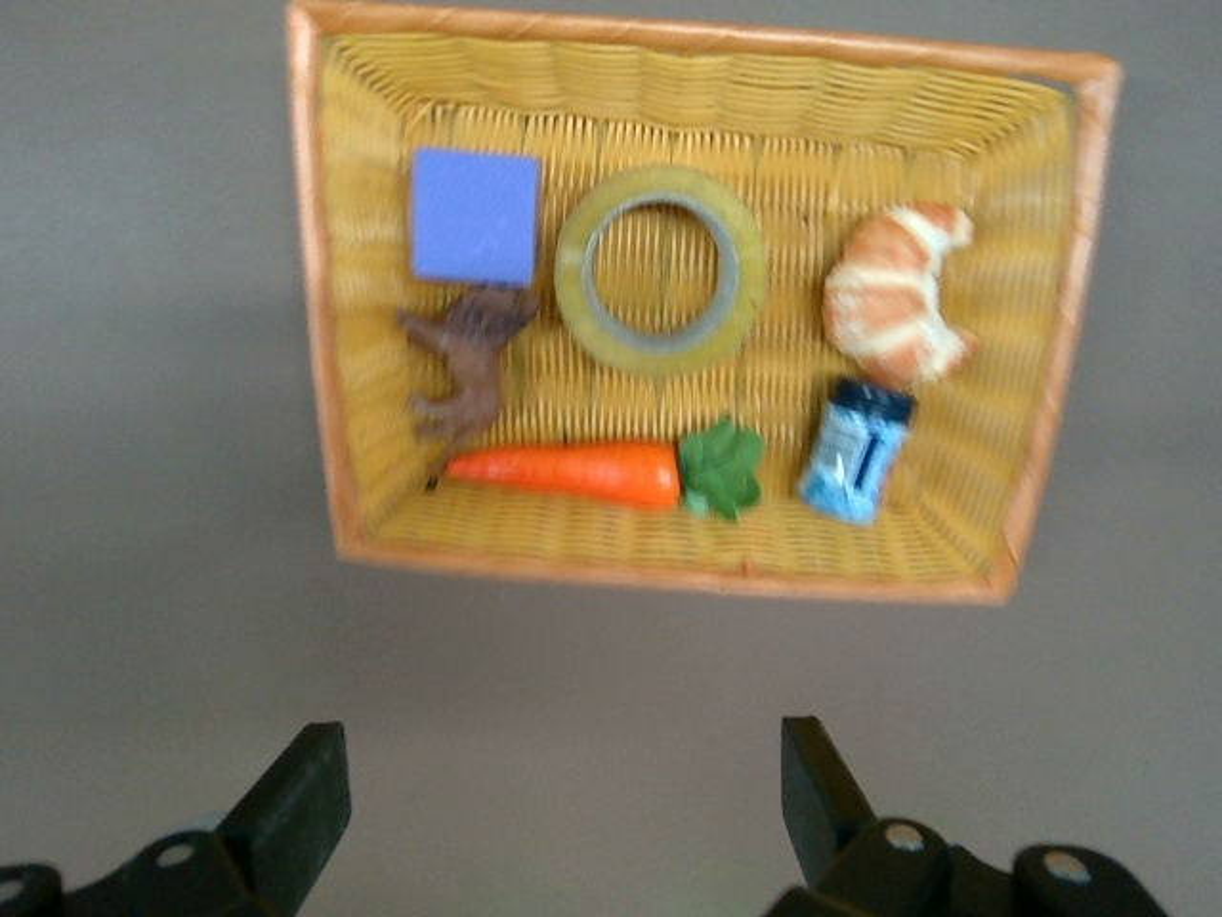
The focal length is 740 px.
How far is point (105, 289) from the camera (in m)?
0.44
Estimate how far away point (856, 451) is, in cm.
41.9
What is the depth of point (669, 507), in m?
0.45
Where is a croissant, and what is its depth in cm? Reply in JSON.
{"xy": [884, 323], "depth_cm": 39.4}
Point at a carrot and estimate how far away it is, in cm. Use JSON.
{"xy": [617, 472], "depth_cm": 43.8}
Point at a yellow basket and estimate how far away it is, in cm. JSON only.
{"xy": [829, 128], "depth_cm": 39.6}
